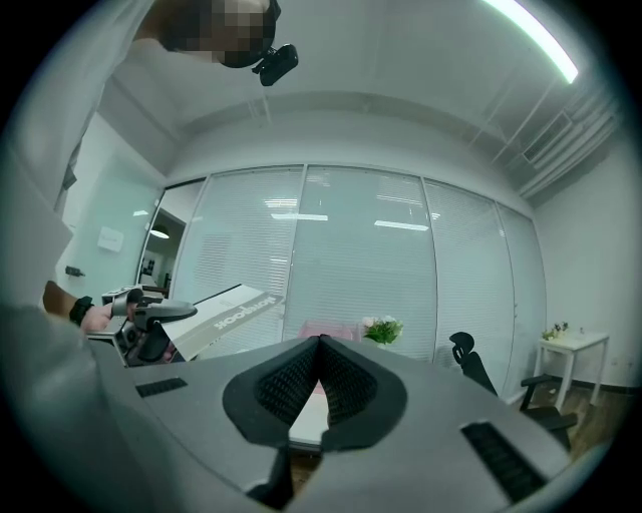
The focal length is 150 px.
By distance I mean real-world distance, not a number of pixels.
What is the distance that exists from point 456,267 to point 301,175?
5.203 ft

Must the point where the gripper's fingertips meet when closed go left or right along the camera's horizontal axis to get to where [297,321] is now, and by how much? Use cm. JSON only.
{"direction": "left", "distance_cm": 15.4}

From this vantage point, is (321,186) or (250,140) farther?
(250,140)

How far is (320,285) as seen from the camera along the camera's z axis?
3.288ft

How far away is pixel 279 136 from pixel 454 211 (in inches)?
81.06

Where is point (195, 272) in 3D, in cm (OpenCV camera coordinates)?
(-104.0, 14.1, 102.6)

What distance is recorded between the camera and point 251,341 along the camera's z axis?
879 mm

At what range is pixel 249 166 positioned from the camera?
1.312m

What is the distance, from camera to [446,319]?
0.917m

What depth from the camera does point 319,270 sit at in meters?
1.033

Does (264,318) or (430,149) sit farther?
(430,149)

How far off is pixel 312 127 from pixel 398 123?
3.965ft

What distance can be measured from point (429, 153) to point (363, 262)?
64.90 inches

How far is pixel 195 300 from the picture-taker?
95.9cm

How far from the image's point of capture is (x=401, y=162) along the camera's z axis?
1.319m

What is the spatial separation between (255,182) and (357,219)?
999mm

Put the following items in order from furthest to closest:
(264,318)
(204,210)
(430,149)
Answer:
(430,149) → (204,210) → (264,318)

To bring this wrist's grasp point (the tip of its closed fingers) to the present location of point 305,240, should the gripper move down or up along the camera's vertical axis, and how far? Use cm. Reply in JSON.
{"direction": "up", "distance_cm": 15.5}

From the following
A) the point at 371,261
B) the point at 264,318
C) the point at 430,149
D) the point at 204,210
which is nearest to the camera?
the point at 264,318

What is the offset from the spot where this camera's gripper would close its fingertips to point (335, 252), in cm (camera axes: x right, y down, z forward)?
(10.2, -6.7, 96.1)

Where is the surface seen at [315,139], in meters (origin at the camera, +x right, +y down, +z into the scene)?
(-0.073, -1.260, 1.422)

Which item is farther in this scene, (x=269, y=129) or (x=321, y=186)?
(x=269, y=129)

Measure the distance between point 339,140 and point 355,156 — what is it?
315 mm

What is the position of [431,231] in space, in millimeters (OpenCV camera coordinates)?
(936, -196, 1123)

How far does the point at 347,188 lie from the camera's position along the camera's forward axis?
48.82 inches

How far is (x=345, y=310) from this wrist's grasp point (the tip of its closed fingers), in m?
0.915

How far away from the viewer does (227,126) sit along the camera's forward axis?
1.621 meters
